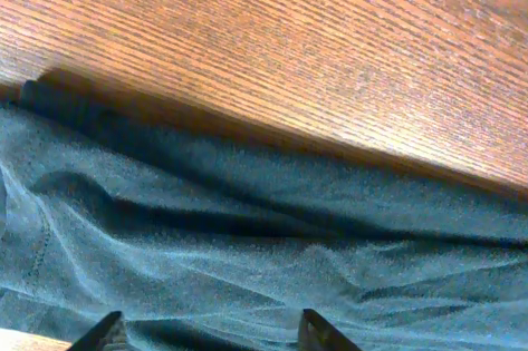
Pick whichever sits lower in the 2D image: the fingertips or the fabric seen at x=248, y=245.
the fingertips

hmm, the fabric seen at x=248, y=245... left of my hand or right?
right

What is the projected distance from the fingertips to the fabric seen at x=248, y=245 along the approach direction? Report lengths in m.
0.064

